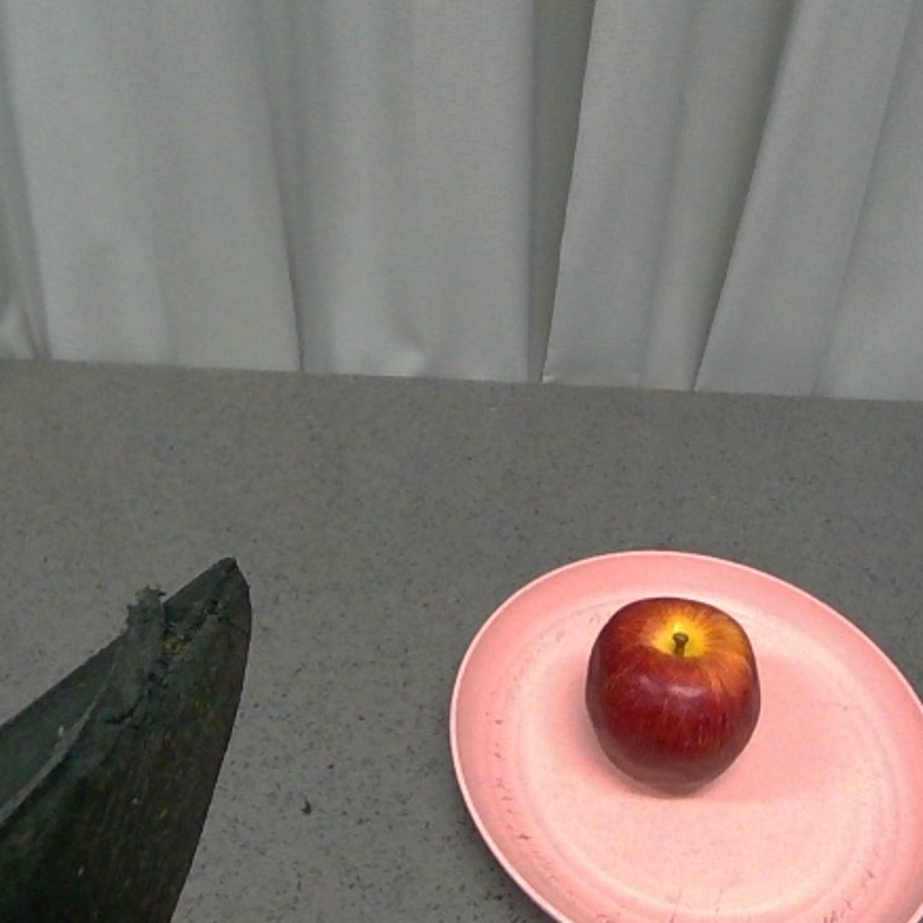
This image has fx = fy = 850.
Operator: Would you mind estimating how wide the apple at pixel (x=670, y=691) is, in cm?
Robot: That'd be about 7.3 cm.
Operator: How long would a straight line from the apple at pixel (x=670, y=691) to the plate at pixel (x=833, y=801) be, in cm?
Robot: About 10.8 cm, straight-line.
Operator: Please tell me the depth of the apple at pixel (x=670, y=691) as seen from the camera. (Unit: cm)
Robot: I'd estimate 34.8 cm.
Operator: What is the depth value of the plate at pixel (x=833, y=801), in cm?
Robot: Around 38.3 cm.
